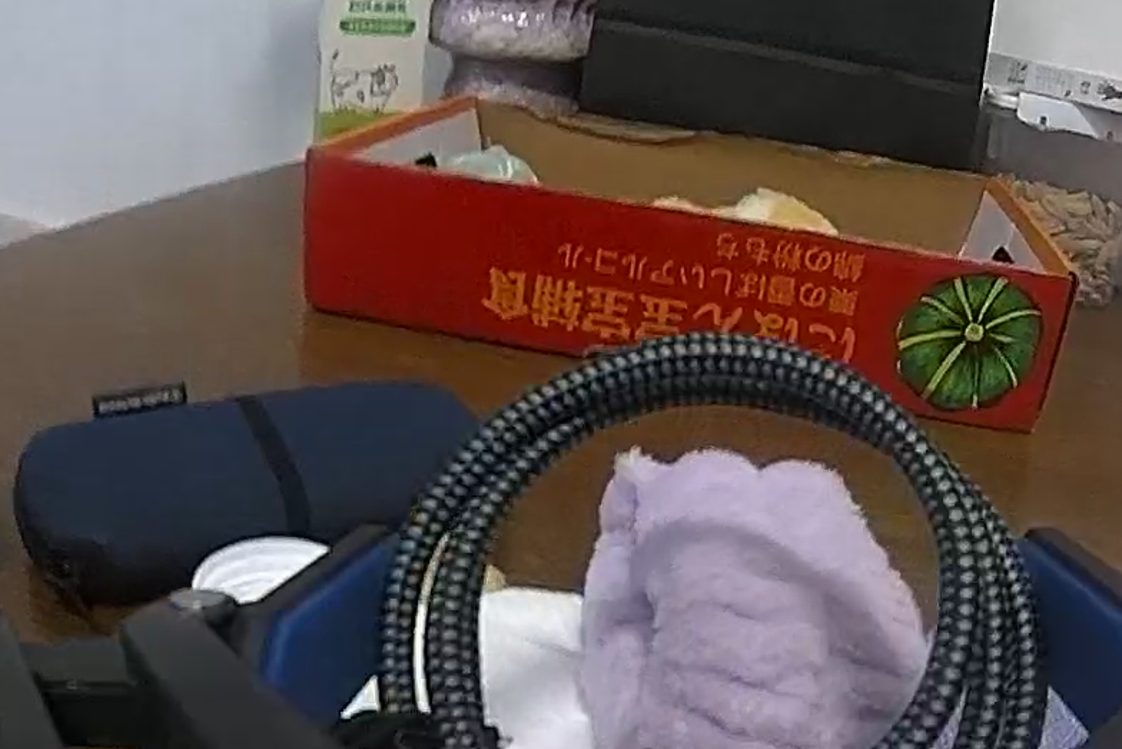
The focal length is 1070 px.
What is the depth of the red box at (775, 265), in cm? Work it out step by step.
Real size ~ 32.0 cm
Edge pixels: (305, 184), (1068, 316)
Apparent size = sqrt((1068 - 305)**2 + (316 - 184)**2) = 774 px
Distance = focal length * real size / apparent size = 1070 * 32.0 / 774 = 44.2 cm
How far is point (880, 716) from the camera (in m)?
0.157
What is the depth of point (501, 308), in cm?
43.5
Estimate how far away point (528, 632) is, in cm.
23.3
